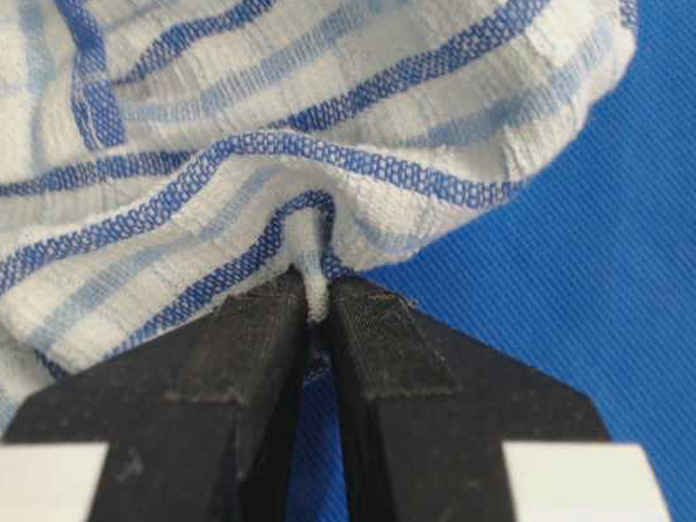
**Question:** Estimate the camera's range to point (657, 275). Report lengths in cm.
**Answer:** That's 16.5 cm.

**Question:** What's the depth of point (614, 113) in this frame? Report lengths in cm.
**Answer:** About 16.7 cm from the camera.

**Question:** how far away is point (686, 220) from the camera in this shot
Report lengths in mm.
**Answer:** Roughly 166 mm from the viewpoint.

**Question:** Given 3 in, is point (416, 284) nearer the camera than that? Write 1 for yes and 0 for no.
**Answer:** 0

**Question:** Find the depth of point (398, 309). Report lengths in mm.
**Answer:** Its depth is about 124 mm.

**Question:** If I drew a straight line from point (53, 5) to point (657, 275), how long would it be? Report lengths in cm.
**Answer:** Roughly 12.5 cm in a straight line.

